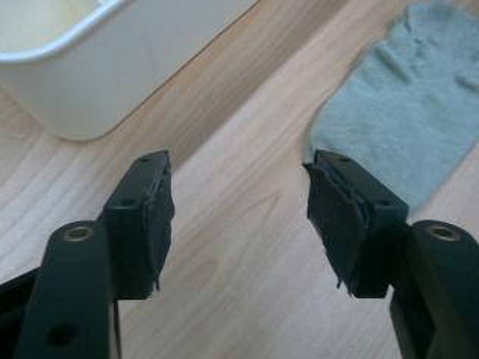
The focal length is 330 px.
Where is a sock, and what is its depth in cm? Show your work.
Location: (408, 112)
Edge pixels: (361, 63), (469, 149)
Span in the image = √((469 - 361)² + (149 - 63)²) = 138 px
Physical span ≈ 8.3 cm
Depth = focal length × physical span / span in the image = 330 × 8.3 / 138 = 19.8 cm
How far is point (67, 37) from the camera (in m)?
0.108
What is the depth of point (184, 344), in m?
0.152
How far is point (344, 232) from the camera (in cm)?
8.7
